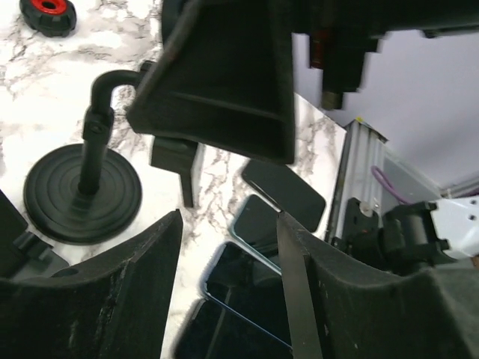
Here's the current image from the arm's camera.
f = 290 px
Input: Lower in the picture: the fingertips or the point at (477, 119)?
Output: the fingertips
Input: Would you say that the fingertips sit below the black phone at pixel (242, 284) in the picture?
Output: no
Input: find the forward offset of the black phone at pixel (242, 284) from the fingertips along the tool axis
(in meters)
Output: 0.051 m
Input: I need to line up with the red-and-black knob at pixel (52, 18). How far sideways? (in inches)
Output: left by 8.7 in
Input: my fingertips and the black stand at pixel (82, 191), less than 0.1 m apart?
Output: no
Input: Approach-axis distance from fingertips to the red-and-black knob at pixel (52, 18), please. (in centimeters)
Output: 29.5 cm
